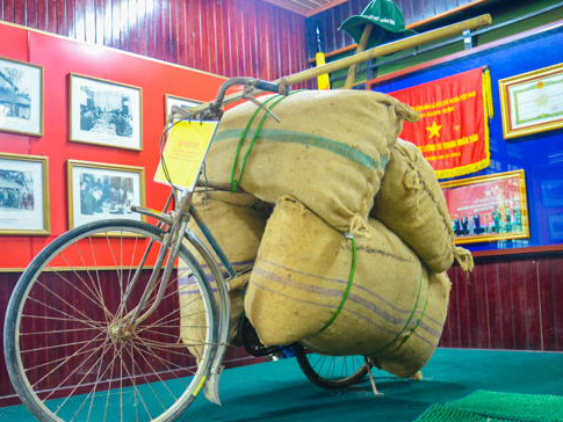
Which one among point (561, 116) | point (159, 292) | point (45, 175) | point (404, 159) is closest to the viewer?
point (159, 292)

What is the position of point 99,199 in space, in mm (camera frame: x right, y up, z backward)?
(-1089, 66, -3173)

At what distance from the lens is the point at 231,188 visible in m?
1.68

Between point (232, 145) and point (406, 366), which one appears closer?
point (232, 145)

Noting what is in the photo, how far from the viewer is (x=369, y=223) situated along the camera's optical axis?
177 centimetres

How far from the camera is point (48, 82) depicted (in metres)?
3.04

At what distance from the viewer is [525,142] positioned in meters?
3.66

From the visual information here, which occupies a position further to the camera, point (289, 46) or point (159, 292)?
point (289, 46)

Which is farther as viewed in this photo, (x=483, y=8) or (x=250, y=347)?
(x=483, y=8)

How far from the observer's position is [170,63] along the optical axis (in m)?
3.68

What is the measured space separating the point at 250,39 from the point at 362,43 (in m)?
2.23

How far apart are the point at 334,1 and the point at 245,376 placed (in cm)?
342

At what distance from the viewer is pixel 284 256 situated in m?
1.50

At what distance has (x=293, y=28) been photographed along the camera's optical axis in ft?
15.6

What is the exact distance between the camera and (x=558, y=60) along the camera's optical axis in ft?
11.6

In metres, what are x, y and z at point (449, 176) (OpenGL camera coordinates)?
(1.21, 0.25, -3.99)

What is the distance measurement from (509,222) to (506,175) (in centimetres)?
31

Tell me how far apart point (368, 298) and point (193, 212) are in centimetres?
58

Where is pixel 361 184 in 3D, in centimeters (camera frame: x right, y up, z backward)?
(23, 8, -159)

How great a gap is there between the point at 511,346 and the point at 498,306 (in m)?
0.27

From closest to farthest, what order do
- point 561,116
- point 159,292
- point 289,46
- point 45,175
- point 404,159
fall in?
point 159,292 → point 404,159 → point 45,175 → point 561,116 → point 289,46

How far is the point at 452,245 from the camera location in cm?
209

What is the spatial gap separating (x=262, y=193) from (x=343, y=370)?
144cm
